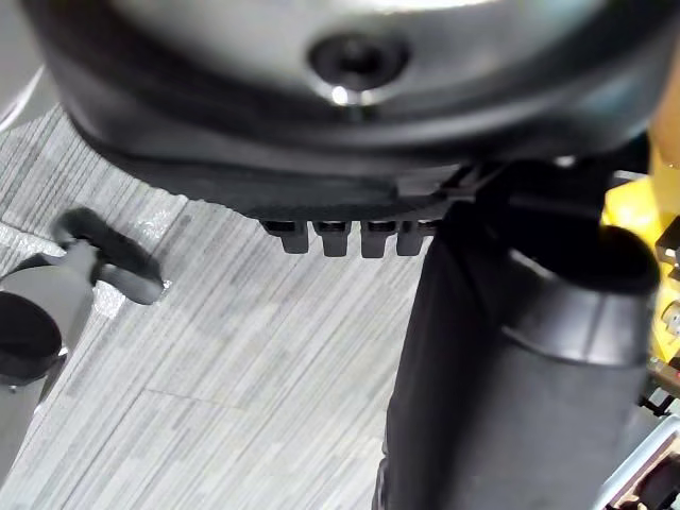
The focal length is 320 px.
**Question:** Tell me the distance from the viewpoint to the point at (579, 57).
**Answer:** 4.3 cm or so.

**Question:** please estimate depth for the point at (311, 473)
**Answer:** 127.5 cm or so.

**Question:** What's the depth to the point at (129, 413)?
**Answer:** The depth is 78.5 cm.

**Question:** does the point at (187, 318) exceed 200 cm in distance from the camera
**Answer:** nope

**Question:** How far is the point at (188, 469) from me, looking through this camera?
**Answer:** Roughly 97.7 cm.

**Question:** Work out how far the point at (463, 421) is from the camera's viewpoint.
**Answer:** I'd estimate 5.9 cm.

